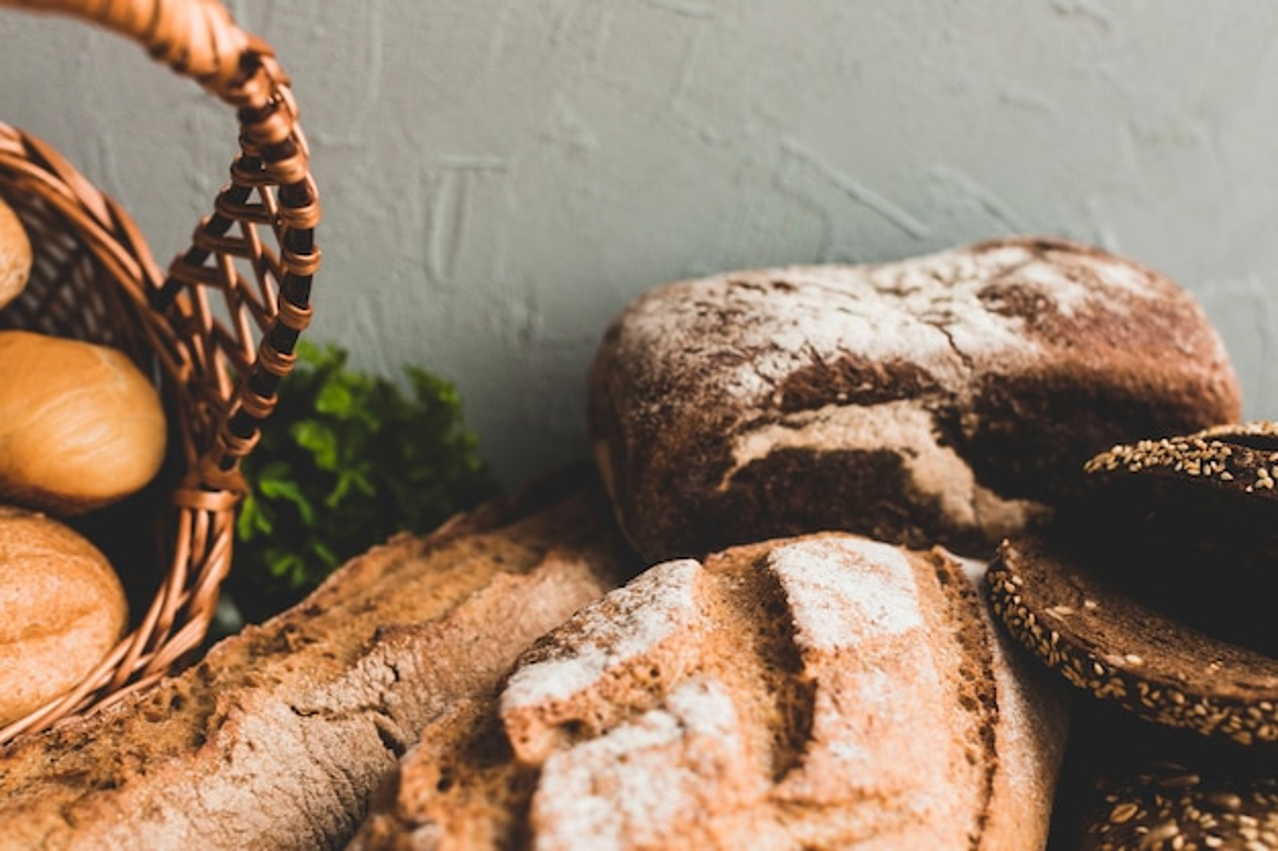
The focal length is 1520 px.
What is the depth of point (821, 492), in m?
0.440
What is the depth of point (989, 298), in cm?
45.2
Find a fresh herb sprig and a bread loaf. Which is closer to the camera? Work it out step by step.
Fresh herb sprig: pixel (348, 474), depth ≈ 46.3 cm
Bread loaf: pixel (748, 719), depth ≈ 34.5 cm
Comparison: 34.5 < 46.3
Closer to the camera: bread loaf
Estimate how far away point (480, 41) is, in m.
0.483
